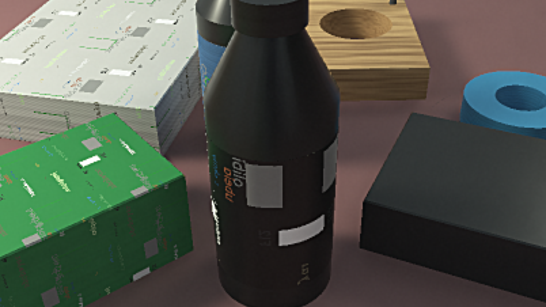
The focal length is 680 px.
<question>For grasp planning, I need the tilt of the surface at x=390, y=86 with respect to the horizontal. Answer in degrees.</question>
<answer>90</answer>
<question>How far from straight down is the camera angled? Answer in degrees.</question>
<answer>55</answer>
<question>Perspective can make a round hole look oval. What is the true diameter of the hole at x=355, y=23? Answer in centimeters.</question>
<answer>5</answer>
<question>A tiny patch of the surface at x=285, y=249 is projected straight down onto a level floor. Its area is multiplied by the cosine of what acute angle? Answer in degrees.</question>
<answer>90</answer>
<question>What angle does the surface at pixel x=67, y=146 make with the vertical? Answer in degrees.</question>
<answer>90</answer>
